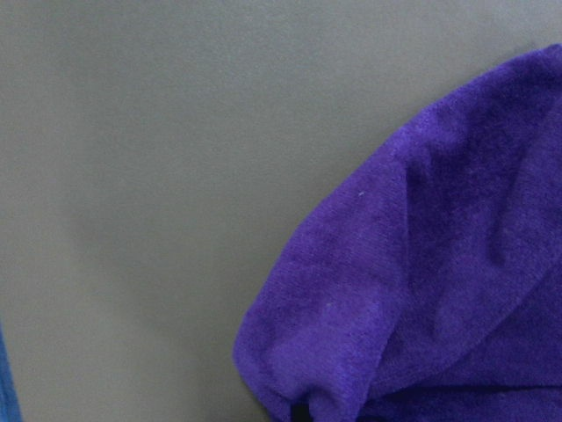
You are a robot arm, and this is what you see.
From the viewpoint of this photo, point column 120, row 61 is 0.167 metres away.
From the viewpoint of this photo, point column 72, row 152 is 0.169 metres away.
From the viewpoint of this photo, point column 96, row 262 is 0.171 metres away.
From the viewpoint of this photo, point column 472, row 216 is 0.167 metres away.
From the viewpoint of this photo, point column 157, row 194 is 0.170 metres away.
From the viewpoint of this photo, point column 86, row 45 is 0.166 metres away.
